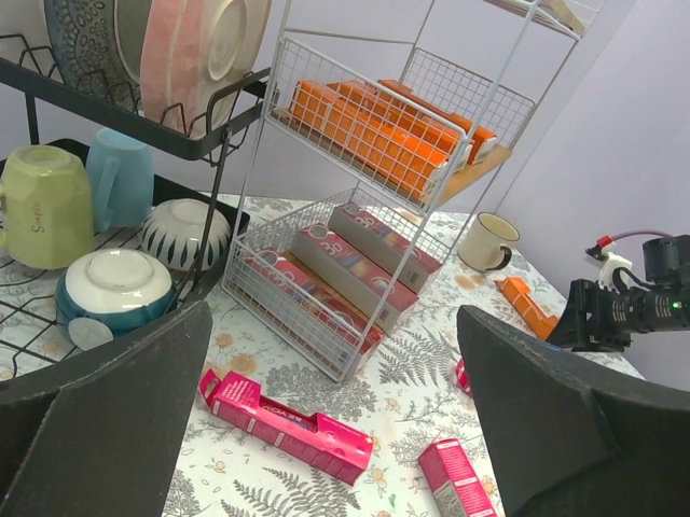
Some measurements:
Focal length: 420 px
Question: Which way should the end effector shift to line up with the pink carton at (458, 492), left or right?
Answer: right

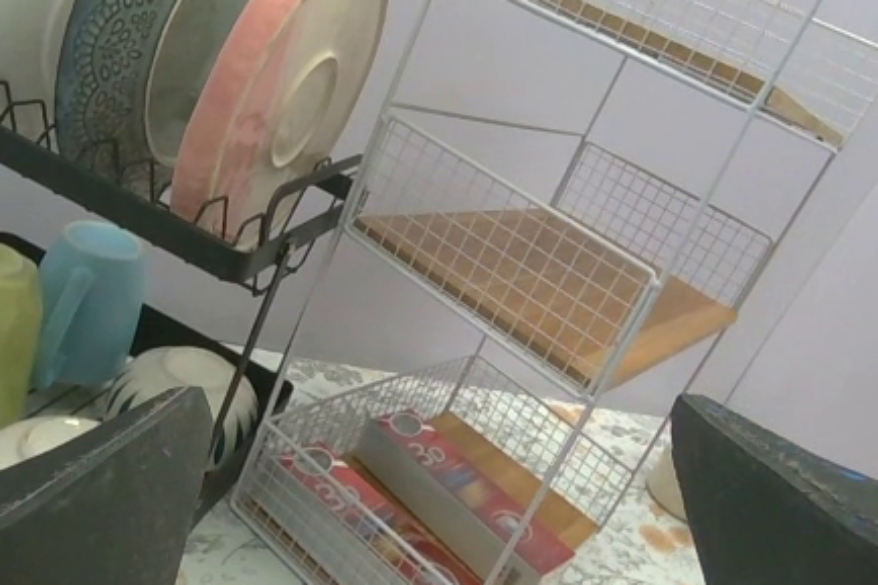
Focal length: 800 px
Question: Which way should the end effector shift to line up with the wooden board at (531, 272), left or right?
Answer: right

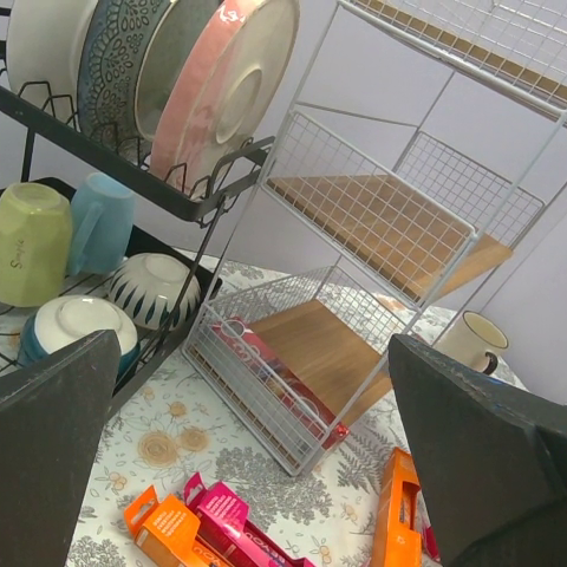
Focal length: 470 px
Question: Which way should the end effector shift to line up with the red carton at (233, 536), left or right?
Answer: left

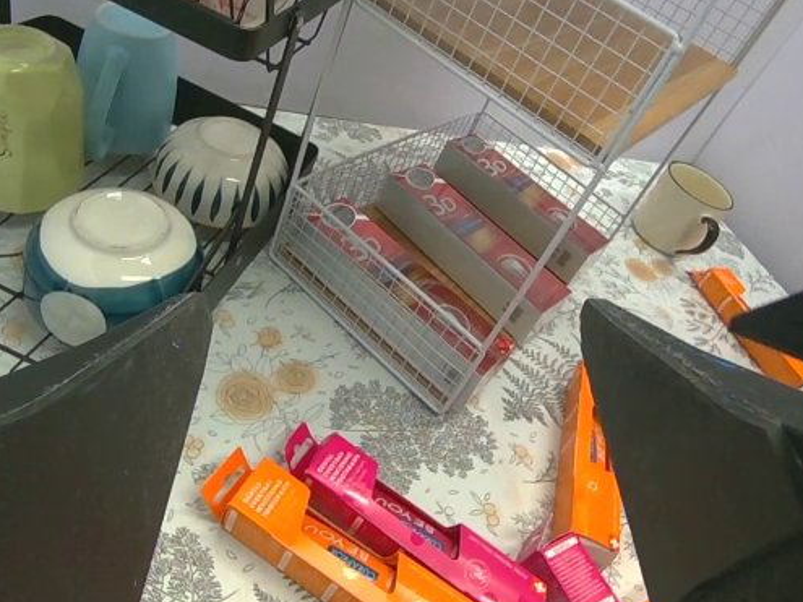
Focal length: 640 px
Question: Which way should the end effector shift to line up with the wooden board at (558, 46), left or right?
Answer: right

